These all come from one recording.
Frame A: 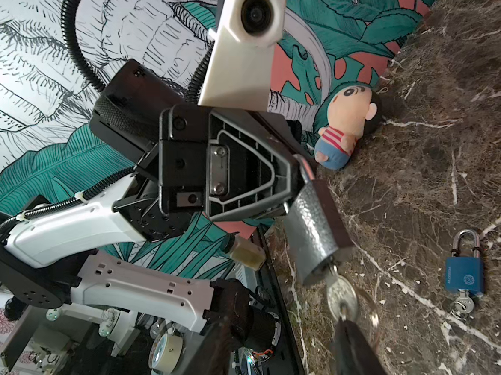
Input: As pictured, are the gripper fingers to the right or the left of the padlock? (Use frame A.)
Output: Left.
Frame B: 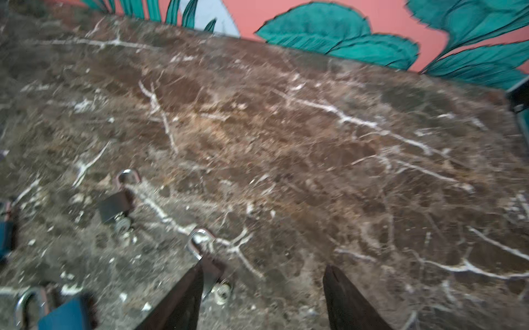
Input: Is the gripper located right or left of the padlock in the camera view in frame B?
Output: Right.
